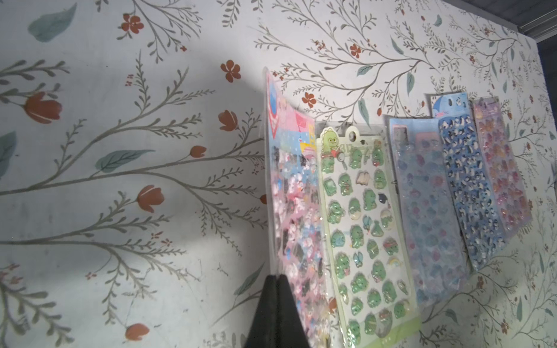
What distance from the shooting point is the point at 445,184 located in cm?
26.0

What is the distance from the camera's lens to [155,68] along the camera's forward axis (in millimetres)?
138

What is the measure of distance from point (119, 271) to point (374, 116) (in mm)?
252

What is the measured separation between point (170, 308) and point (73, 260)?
0.060 m

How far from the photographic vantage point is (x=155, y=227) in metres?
0.128

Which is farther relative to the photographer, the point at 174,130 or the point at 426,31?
the point at 426,31

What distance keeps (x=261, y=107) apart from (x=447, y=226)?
0.261 metres

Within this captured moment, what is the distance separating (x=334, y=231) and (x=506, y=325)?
30.6cm

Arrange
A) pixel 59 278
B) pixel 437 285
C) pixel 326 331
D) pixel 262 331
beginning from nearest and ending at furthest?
1. pixel 262 331
2. pixel 59 278
3. pixel 326 331
4. pixel 437 285

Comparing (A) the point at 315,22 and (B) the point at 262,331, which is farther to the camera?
(A) the point at 315,22

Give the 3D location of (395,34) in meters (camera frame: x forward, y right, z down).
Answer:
(0.254, 0.147, -0.165)

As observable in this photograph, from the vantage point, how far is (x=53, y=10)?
119mm

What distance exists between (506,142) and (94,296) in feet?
1.804

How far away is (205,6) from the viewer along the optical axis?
158mm

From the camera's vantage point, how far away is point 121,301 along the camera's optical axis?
0.117m

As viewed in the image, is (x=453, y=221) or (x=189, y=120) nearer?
(x=189, y=120)

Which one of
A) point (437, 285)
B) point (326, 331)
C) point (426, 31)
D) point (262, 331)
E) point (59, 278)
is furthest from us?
point (426, 31)

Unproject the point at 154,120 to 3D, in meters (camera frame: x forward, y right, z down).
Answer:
(0.134, -0.084, -0.034)

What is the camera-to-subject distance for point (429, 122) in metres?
0.255

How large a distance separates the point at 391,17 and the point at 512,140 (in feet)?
1.020

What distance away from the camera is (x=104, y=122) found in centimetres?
12.3

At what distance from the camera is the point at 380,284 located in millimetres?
198

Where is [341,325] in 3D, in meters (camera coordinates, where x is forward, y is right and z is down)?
(0.175, 0.054, 0.122)
